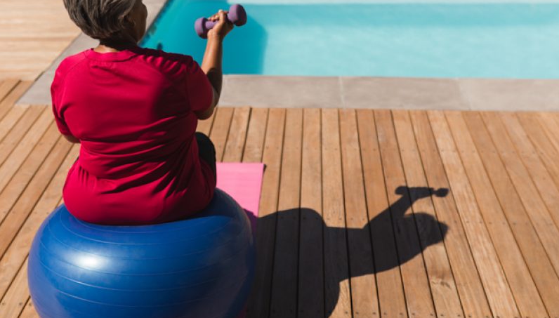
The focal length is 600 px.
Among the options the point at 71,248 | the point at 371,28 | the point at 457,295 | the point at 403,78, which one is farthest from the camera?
the point at 371,28

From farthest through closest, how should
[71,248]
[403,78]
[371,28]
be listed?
[371,28] > [403,78] > [71,248]

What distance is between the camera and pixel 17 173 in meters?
2.96

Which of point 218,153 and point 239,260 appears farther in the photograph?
point 218,153

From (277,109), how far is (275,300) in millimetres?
1495

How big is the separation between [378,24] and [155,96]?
458cm

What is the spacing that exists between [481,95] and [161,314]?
2.58 metres

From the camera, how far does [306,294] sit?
226cm

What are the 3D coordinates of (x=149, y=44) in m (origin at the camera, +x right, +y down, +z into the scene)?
(-1.02, -0.90, 4.71)

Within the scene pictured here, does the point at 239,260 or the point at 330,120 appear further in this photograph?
the point at 330,120

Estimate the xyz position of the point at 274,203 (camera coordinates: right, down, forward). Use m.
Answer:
(-0.02, 0.21, 2.73)

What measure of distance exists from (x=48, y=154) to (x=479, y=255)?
2.17 meters

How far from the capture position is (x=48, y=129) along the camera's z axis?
10.9 feet

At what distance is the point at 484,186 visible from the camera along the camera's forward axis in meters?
2.83

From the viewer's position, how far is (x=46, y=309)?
5.89ft

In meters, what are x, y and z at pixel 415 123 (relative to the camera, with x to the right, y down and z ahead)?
(0.76, -0.20, 3.34)

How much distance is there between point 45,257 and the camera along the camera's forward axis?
1.79 m

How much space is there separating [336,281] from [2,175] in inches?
69.0

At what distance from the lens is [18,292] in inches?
89.5

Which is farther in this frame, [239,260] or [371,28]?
[371,28]

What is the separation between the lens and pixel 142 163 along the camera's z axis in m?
1.66

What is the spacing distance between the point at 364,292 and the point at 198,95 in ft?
3.47

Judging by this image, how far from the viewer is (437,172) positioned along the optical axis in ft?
9.63
